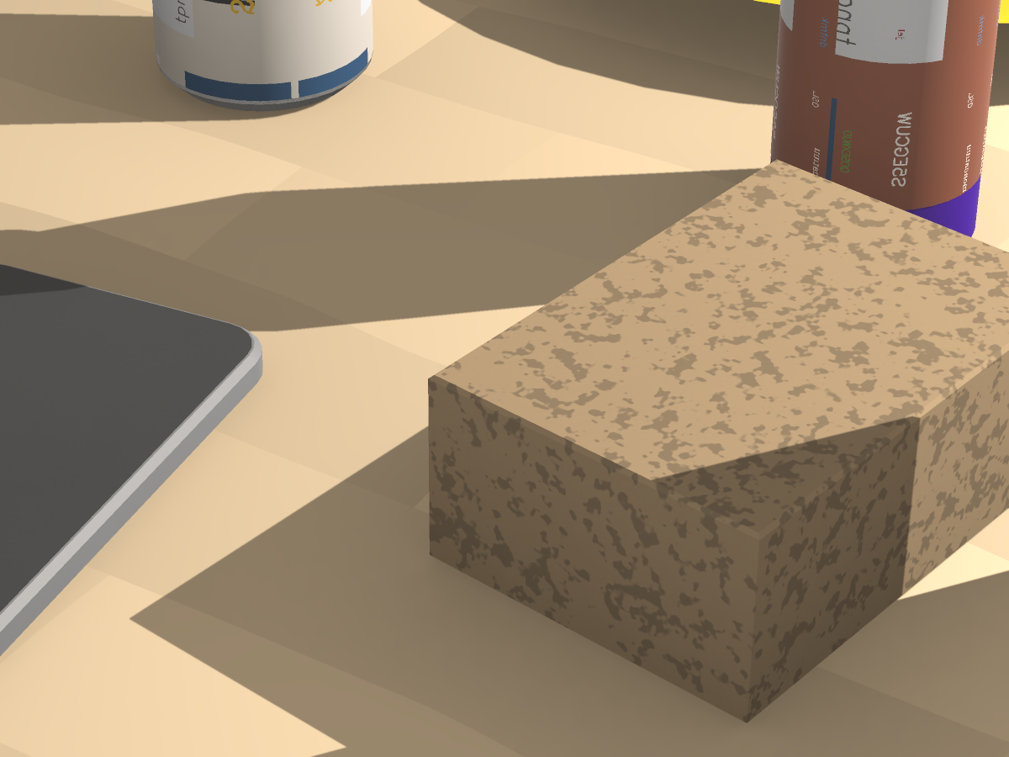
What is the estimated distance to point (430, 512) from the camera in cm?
55.6

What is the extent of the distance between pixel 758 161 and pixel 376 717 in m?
0.217

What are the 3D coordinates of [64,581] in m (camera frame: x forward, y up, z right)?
(0.551, -0.038, -0.082)

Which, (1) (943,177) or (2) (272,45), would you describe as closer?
(1) (943,177)

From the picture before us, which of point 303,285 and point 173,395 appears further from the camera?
point 303,285

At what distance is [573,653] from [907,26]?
163 millimetres

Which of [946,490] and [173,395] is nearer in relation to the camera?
[946,490]

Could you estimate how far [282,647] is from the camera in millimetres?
540

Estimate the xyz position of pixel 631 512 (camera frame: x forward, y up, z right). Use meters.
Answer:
(0.518, -0.023, 0.022)

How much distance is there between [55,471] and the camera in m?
0.571

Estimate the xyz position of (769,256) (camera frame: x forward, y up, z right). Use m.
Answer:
(0.575, 0.024, 0.052)

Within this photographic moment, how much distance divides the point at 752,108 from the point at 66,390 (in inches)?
7.89

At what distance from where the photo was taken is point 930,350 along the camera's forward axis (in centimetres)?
54.7

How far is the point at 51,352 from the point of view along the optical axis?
606mm

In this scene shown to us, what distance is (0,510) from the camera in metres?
0.560

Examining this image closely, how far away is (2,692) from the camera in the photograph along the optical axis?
0.529 m

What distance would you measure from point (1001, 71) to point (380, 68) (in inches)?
6.02

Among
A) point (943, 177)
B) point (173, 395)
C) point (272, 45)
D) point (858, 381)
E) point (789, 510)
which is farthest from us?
point (272, 45)

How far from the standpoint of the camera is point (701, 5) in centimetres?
75.8

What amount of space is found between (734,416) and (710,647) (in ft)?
0.137

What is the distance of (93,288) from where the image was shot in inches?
24.68

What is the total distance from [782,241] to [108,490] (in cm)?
14.0

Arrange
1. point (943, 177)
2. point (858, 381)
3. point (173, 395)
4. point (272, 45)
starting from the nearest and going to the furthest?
point (858, 381)
point (173, 395)
point (943, 177)
point (272, 45)
